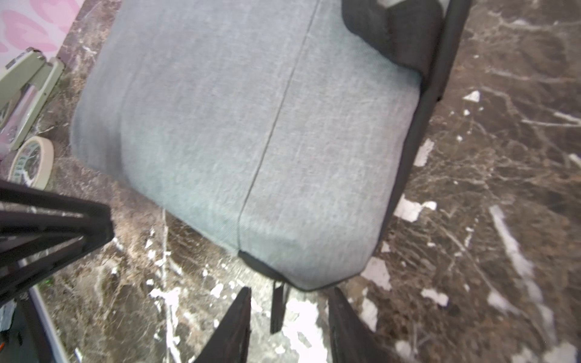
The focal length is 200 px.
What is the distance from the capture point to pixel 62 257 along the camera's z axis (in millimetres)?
122

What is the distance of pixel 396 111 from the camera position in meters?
0.092

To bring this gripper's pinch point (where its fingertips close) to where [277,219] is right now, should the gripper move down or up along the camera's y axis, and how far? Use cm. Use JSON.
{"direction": "up", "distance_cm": 3.4}

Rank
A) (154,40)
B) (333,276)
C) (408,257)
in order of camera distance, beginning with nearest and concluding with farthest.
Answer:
(333,276) < (408,257) < (154,40)

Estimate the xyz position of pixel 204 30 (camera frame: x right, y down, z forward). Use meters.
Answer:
(-0.056, -0.095, 0.135)

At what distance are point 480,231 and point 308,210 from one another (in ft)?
0.296

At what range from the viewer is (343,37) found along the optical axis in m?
0.101

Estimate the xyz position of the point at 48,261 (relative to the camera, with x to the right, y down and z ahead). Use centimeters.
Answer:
(-14.0, 4.3, 11.9)

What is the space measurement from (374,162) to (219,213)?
0.266 feet

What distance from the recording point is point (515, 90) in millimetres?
108

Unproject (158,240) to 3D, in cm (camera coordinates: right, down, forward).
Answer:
(-11.5, 4.9, 18.1)

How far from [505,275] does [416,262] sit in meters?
0.037

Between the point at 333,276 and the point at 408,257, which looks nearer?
the point at 333,276

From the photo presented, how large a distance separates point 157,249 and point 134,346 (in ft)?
0.247

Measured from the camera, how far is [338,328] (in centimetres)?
7.7

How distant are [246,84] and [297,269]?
0.095m

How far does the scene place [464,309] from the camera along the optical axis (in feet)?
0.329

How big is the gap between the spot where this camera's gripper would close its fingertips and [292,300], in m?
0.040

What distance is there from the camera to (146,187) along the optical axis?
0.147 metres

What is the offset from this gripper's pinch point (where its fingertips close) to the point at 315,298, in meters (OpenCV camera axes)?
(0.016, 0.016, 0.030)

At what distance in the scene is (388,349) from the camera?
10.8 cm

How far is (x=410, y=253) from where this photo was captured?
112 mm

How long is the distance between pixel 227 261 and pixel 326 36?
148 millimetres

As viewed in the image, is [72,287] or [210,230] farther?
[72,287]

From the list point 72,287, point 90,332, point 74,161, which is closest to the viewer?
point 90,332

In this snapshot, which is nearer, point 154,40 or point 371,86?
point 371,86

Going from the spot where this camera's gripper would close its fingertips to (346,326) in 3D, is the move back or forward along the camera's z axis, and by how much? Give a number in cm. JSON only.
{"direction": "back", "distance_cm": 2.5}
